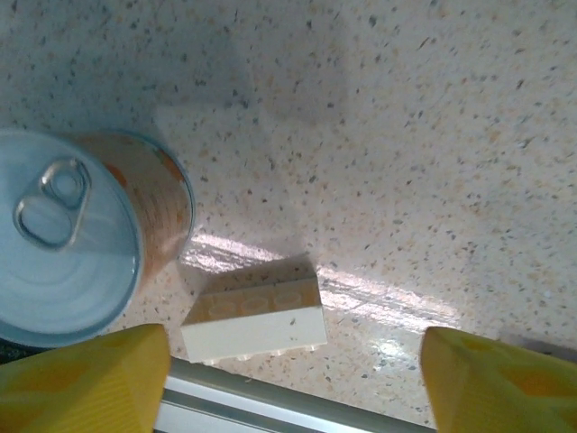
1. With only leftward moves allowed in the camera's view, which of the cream lego at (255, 323) or the silver can at (81, 238) should be moved to close the gap between them?
the cream lego
2. In a mirror-image copy of the picture, is the silver can at (81, 238) farther right than the cream lego at (255, 323)?
yes
3. When a scanner sweeps this picture from top to bottom, does it reach the cream lego at (255, 323) earlier than the silver can at (81, 238)?
no
